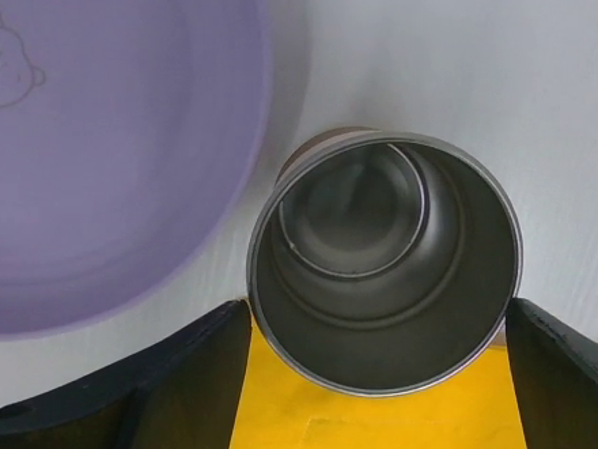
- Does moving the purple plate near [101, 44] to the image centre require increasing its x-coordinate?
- yes
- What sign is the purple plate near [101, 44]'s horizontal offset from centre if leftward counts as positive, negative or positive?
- positive
